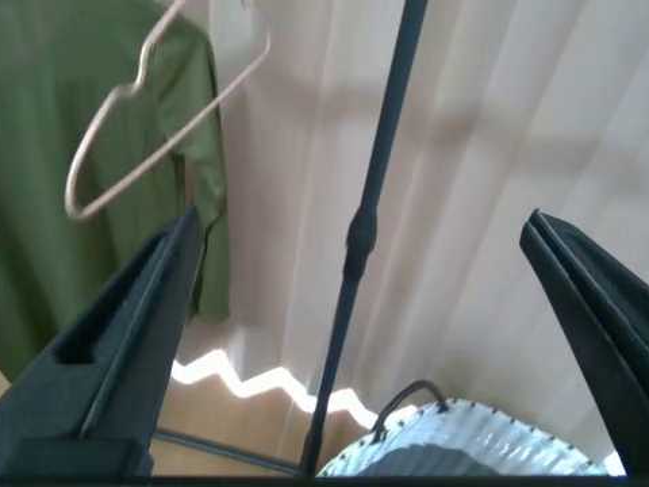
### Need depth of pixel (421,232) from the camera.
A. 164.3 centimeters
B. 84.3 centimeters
B. 84.3 centimeters

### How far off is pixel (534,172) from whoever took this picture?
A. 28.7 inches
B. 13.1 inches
A. 28.7 inches

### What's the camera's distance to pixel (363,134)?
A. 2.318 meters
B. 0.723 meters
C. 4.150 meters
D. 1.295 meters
B. 0.723 meters

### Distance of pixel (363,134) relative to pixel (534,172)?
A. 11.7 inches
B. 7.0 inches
A. 11.7 inches

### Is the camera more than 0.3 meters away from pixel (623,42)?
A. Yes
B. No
A. Yes

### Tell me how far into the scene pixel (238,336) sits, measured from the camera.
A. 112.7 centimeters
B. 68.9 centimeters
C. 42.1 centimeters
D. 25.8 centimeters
A. 112.7 centimeters

